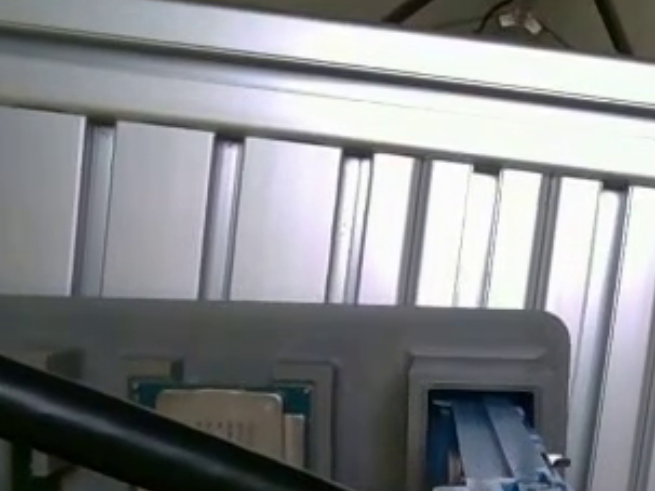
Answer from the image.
The small square silver chip at pixel (217, 414) appears at a camera distance of 0.246m.
Measured from the camera, the surface at (271, 133) is 0.270m away.
The distance between the lens and the surface at (636, 152) is 0.257m.
In camera coordinates, the surface at (383, 85) has a depth of 0.269m.
Seen from the camera, the surface at (65, 104) lies at a depth of 0.277m.
In this image, the depth of the surface at (316, 187) is roughly 0.267m.
